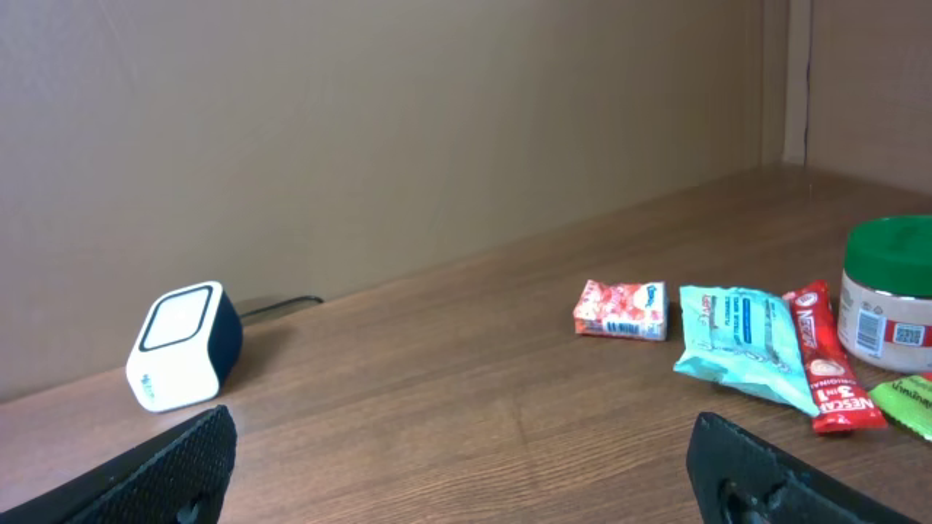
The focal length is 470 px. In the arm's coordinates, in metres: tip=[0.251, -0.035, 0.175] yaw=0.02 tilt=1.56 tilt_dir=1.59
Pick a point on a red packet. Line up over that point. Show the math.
Red packet: pixel (849, 412)
Where the gripper would land: below the picture
Gap right in the picture ~ 0.191 m
Gap up in the picture ~ 0.145 m
Picture right, in the arm's axes = (cos(yaw), sin(yaw)) = (cos(0.02), sin(0.02)) = (1.000, 0.020)
Picture up, in the arm's axes = (-sin(yaw), cos(yaw)) = (-0.020, 1.000)
Move = gap right * picture right + gap up * picture up = 0.191 * (1.000, 0.020) + 0.145 * (-0.020, 1.000) = (0.188, 0.149) m
New position = tip + move = (0.251, -0.035) + (0.188, 0.149) = (0.439, 0.114) m
Length of the move = sqrt(0.188**2 + 0.149**2) = 0.240 m
Already lined up (within 0.02 m)? 0.240 >= 0.02, so no
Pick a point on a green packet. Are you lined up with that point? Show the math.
Green packet: pixel (900, 398)
Where the gripper would land: below the picture
Gap right in the picture ~ 0.225 m
Gap up in the picture ~ 0.153 m
Picture right, in the arm's axes = (cos(yaw), sin(yaw)) = (cos(0.02), sin(0.02)) = (1.000, 0.020)
Picture up, in the arm's axes = (-sin(yaw), cos(yaw)) = (-0.020, 1.000)
Move = gap right * picture right + gap up * picture up = 0.225 * (1.000, 0.020) + 0.153 * (-0.020, 1.000) = (0.222, 0.158) m
New position = tip + move = (0.251, -0.035) + (0.222, 0.158) = (0.473, 0.123) m
Length of the move = sqrt(0.222**2 + 0.158**2) = 0.272 m
Lined up (within 0.02 m)? 0.272 >= 0.02, so no
